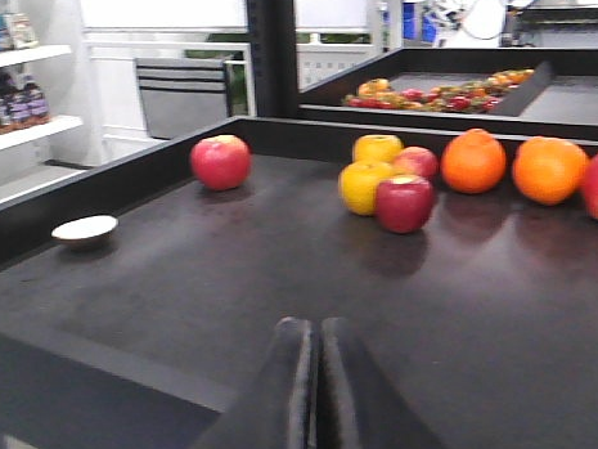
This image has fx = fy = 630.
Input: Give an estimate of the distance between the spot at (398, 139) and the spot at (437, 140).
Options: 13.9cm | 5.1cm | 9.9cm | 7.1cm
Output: 7.1cm
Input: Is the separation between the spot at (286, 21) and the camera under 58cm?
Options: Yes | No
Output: No
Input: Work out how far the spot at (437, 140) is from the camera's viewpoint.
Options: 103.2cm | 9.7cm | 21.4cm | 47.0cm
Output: 103.2cm
